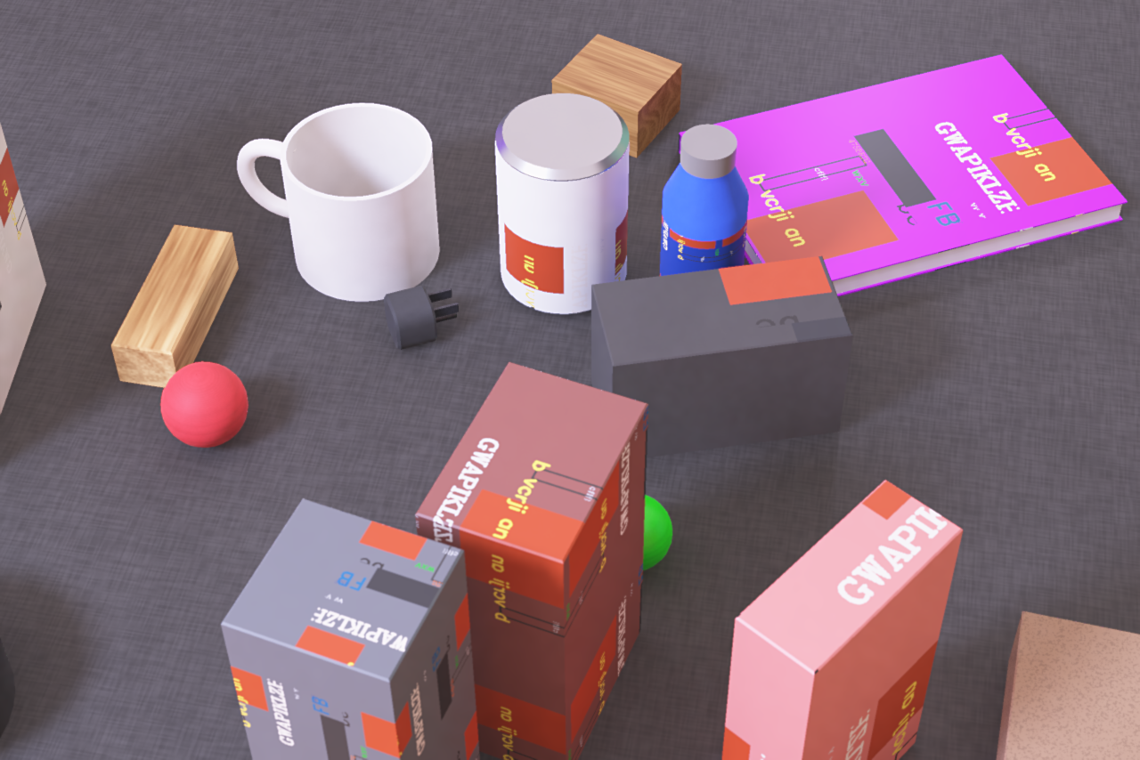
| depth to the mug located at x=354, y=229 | 107.9 centimetres |
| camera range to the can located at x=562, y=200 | 104.2 centimetres |
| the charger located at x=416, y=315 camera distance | 107.5 centimetres |
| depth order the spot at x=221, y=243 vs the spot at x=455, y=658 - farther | the spot at x=221, y=243 |
